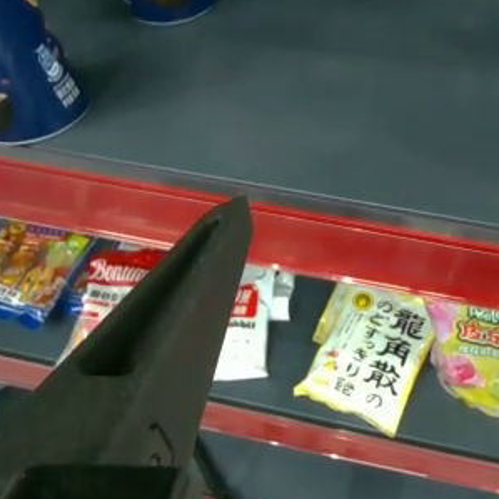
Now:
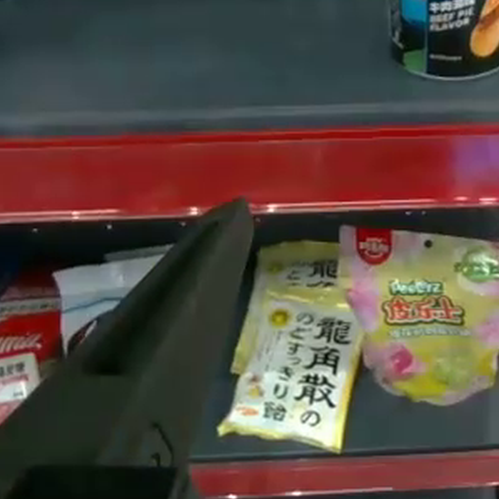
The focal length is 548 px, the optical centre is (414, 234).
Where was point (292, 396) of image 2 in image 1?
[362, 377]
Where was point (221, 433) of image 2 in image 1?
[296, 393]
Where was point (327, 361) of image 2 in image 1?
[398, 352]
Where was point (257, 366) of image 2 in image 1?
[336, 342]
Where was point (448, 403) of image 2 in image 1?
[498, 415]
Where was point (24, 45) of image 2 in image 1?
[201, 85]
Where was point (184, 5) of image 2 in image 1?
[336, 57]
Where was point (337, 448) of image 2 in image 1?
[392, 432]
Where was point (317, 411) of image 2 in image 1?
[381, 395]
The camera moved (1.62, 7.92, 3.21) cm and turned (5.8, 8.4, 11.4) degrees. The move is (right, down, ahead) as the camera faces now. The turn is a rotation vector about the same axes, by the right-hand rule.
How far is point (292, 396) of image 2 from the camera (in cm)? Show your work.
Match in image 1: (362, 377)
Lens distortion: small
Without the rotation = (362, 377) rotated by (-5.8, -8.4, -11.4) degrees = (314, 458)
Shift in y = 458 − 396 = 62 px
Pixels from centre = 458 − 234 = 224 px
Depth = (focal length × move down − pixels from centre × move ahead) / shift = (548 × 7.92 − 224 × 3.21) / 62 = (4340.16 − 719.04) / 62 = 3621.12 / 62 = 58.4 cm
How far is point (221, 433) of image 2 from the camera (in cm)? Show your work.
Match in image 1: (296, 393)
Lens distortion: small
Without the rotation = (296, 393) rotated by (-5.8, -8.4, -11.4) degrees = (246, 493)
Shift in y = 493 − 433 = 60 px
Pixels from centre = 493 − 234 = 259 px
Depth = (focal length × move down − pixels from centre × move ahead) / shift = (548 × 7.92 − 259 × 3.21) / 60 = (4340.16 − 831.39) / 60 = 3508.77 / 60 = 58.5 cm
